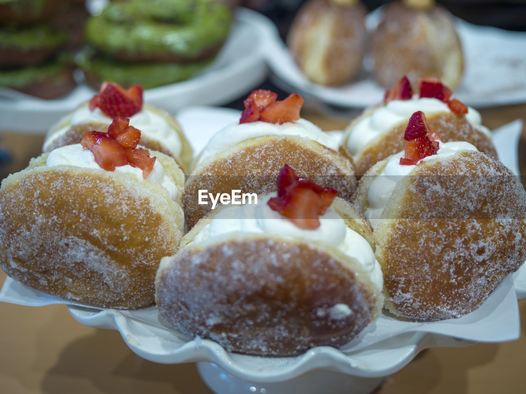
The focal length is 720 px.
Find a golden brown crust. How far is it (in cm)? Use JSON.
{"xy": [264, 296], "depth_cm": 27.4}
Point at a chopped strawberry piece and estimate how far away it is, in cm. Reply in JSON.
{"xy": [301, 199], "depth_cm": 28.1}
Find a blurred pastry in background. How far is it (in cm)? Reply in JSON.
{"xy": [396, 114], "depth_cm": 36.7}
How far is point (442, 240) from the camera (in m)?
0.302
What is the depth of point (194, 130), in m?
0.490
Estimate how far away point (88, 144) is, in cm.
32.2
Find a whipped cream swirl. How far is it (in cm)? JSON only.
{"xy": [287, 228], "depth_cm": 27.9}
